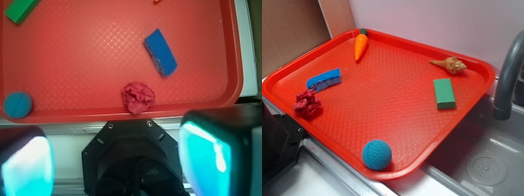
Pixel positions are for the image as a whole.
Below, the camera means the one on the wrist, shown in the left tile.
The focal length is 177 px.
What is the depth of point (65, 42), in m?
0.294
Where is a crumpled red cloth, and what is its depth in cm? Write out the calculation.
Pixel: (137, 98)
Opposite edges: (126, 86), (148, 108)
Apparent size = √((148 − 126)² + (108 − 86)²) = 31 px
Physical size ≈ 4.7 cm
Depth = focal length × physical size ÷ apparent size = 177 × 4.7 ÷ 31 = 26.8 cm
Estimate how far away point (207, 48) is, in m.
0.294
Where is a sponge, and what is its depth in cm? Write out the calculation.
Pixel: (160, 51)
Opposite edges: (150, 34), (171, 73)
Apparent size = √((171 − 150)² + (73 − 34)²) = 44 px
Physical size ≈ 7.2 cm
Depth = focal length × physical size ÷ apparent size = 177 × 7.2 ÷ 44 = 29.0 cm
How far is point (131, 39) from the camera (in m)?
0.295
